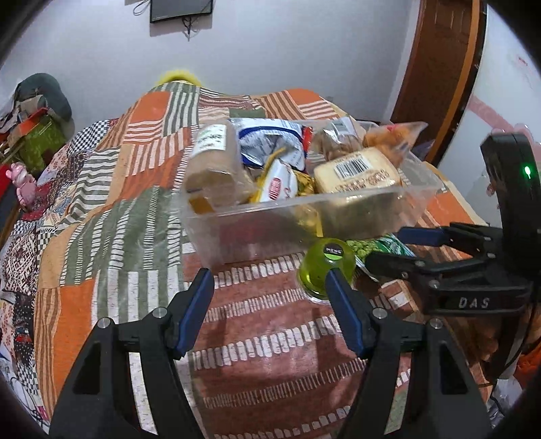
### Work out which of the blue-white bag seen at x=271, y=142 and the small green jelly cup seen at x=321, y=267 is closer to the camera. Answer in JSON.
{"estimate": "small green jelly cup"}

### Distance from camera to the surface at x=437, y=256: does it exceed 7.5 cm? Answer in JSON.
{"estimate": true}

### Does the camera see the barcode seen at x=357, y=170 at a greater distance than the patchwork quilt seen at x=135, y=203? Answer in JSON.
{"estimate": false}

